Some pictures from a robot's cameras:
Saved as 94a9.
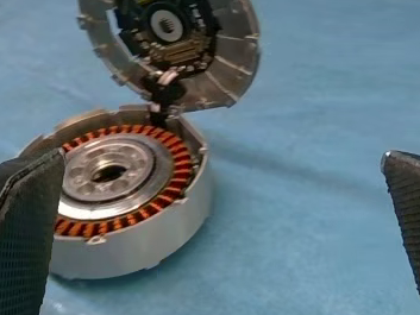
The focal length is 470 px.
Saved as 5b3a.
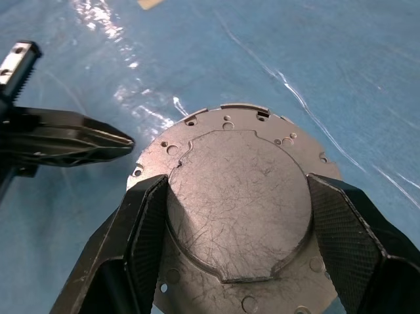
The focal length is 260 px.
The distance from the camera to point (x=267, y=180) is 9.7 centimeters.
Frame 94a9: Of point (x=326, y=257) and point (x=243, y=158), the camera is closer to point (x=326, y=257).
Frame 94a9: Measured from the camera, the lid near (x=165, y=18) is 20.3 centimeters away.
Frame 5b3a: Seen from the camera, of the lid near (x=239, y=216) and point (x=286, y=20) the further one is point (x=286, y=20).
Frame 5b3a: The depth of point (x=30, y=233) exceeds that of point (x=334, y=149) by 3.2 centimeters.
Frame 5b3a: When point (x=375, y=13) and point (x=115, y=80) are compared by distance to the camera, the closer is point (x=375, y=13).
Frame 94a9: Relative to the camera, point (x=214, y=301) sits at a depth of 19.4 centimeters.
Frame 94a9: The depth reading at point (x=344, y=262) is 20.4 centimeters.
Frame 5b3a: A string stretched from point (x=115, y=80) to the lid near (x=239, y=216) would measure 22.2 centimeters.
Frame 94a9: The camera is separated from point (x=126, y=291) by 20.0 centimeters.
